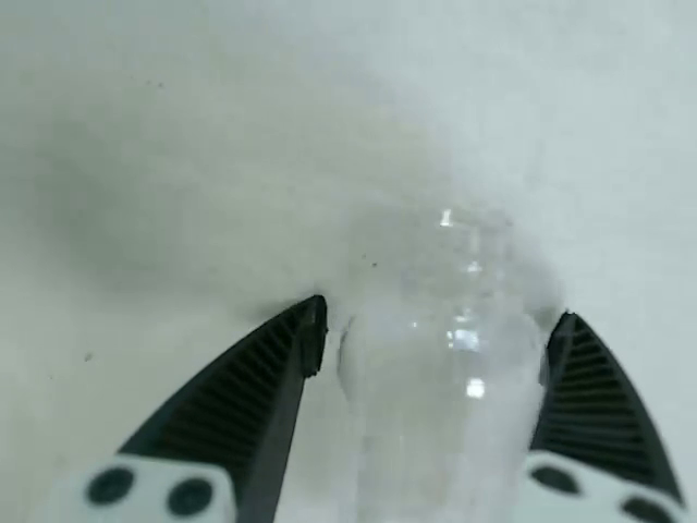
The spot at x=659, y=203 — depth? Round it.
12 centimeters
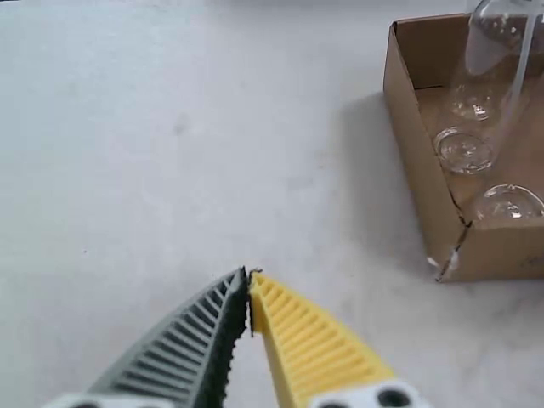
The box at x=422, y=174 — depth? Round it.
20 centimeters
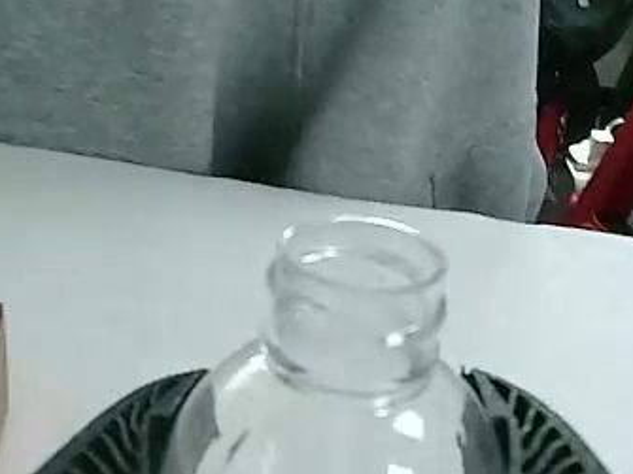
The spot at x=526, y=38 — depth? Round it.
47 centimeters
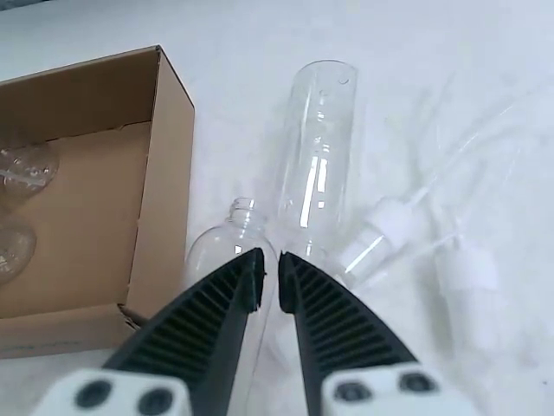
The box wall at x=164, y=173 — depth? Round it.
20 centimeters
